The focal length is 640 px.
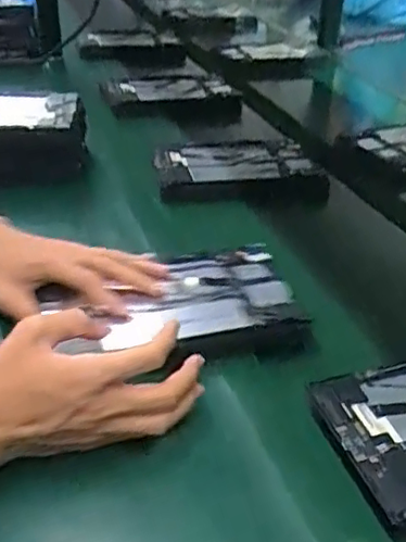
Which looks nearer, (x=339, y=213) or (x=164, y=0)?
(x=339, y=213)

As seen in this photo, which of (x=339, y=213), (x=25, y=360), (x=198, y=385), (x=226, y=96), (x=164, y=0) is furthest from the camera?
(x=164, y=0)

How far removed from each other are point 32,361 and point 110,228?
1.964ft

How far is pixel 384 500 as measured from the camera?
1.442 feet

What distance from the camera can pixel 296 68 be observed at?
1565 mm

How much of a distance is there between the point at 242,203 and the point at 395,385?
1.593ft

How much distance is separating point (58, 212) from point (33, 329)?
0.609 meters

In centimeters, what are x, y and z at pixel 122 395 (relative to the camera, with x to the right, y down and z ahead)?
(-5.9, 9.3, 47.8)

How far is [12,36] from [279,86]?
0.633 meters

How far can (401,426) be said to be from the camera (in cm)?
50.4

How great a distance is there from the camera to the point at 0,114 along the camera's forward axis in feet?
3.096

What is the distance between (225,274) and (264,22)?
1.625m

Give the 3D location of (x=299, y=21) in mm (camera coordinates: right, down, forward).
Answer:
(332, -852, 2198)

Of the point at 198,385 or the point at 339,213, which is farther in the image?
the point at 339,213

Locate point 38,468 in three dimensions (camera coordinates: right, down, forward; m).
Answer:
(-0.119, 0.144, 0.472)

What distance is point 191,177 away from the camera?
3.160 feet

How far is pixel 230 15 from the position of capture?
6.381ft

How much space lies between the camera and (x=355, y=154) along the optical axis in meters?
1.035

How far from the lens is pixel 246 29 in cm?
204.1

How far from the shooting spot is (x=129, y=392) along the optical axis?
48.0cm

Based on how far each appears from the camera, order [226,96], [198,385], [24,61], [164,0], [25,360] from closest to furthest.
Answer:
[25,360]
[198,385]
[226,96]
[24,61]
[164,0]
